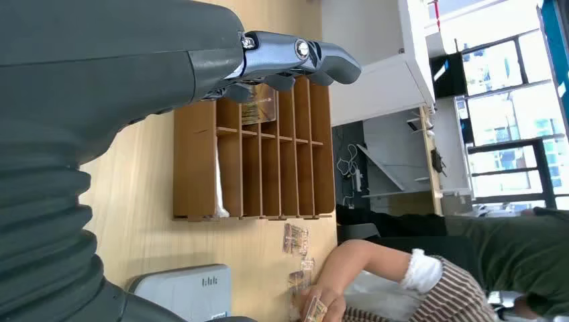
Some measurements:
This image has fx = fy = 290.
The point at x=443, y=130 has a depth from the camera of 7.7 ft.
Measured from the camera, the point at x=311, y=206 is 1.1 ft away.
